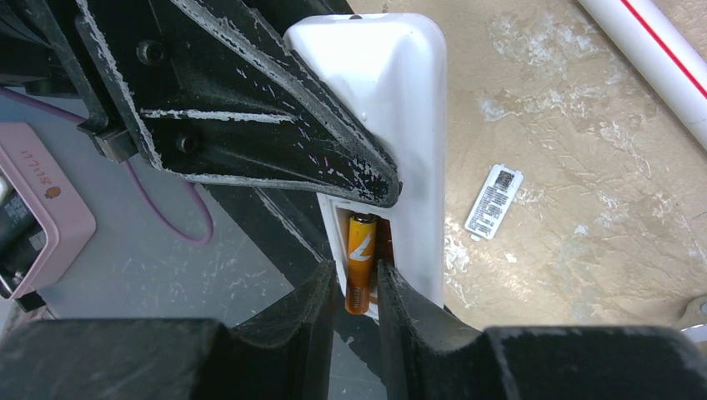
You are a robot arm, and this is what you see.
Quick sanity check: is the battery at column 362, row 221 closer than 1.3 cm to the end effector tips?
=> No
